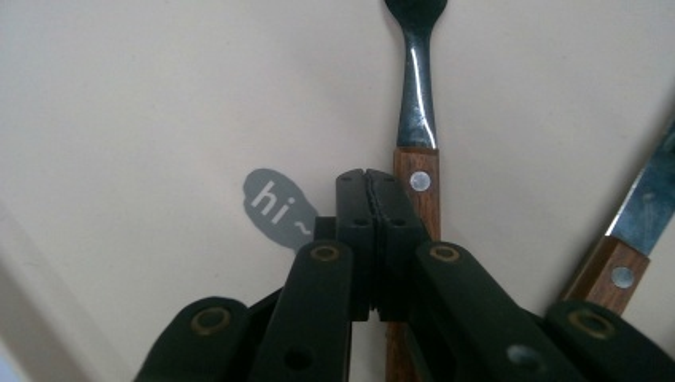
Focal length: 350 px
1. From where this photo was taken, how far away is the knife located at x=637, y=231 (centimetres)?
In camera coordinates, the knife located at x=637, y=231 has a depth of 10.1 centimetres.
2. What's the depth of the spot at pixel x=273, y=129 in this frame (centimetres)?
The spot at pixel x=273, y=129 has a depth from the camera of 11.6 centimetres.
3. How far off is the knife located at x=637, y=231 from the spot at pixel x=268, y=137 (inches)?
The straight-line distance between the spot at pixel x=268, y=137 and the knife located at x=637, y=231 is 4.6 inches.
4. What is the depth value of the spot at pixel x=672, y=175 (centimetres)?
From the lens, the spot at pixel x=672, y=175 is about 10.3 centimetres away.
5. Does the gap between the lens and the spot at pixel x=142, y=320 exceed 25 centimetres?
no
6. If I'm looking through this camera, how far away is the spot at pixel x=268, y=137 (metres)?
The depth of the spot at pixel x=268, y=137 is 0.115 metres.
